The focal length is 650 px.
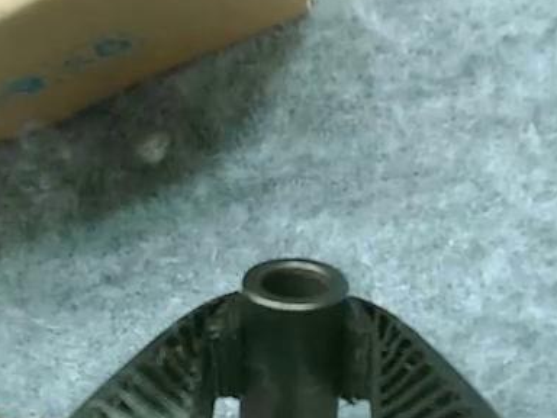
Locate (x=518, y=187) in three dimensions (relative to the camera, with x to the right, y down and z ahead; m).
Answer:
(0.050, -0.004, 0.132)

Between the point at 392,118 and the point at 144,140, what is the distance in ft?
0.208

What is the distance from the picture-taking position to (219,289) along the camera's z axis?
0.519ft

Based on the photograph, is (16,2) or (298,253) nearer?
(16,2)

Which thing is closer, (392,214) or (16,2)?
(16,2)

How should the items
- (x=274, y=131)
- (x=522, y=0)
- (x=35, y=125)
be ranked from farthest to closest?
(x=35, y=125) → (x=274, y=131) → (x=522, y=0)

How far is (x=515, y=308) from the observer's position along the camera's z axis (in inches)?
5.19

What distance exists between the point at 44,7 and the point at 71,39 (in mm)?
14

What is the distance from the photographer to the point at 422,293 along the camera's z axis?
0.139m

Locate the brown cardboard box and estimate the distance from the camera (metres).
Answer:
(71, 29), 0.128 metres

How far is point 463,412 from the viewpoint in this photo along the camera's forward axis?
0.091 meters

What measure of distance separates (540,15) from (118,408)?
10.8 centimetres

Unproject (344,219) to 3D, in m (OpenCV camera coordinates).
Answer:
(0.015, 0.002, 0.146)

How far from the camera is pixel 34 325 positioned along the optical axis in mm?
180

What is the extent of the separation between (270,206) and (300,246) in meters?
0.012

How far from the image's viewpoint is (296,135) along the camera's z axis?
15.1cm

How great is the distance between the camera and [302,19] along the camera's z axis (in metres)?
0.151

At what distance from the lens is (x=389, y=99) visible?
0.142 m
